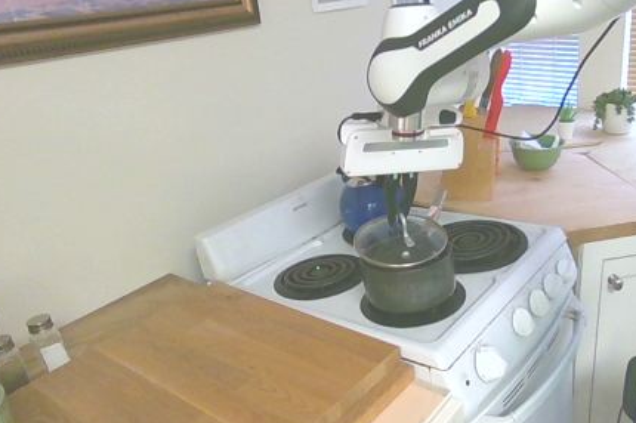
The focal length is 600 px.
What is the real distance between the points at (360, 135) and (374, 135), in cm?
2.3
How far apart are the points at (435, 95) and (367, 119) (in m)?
0.17
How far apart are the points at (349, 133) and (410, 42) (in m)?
0.22
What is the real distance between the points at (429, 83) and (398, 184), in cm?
26.6
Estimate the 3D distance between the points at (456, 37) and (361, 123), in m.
0.27
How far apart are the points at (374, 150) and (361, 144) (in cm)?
2.5
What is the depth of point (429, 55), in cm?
70.5
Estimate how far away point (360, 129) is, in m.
0.91
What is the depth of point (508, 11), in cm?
63.3
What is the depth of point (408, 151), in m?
0.94
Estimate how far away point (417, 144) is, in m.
0.94
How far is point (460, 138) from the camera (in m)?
0.95
